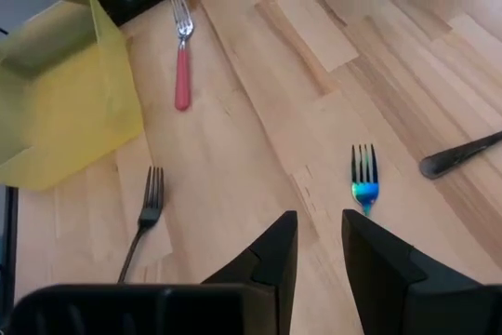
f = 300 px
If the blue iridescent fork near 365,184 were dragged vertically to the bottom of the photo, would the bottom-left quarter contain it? No
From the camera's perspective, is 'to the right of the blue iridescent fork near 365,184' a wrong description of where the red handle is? Yes
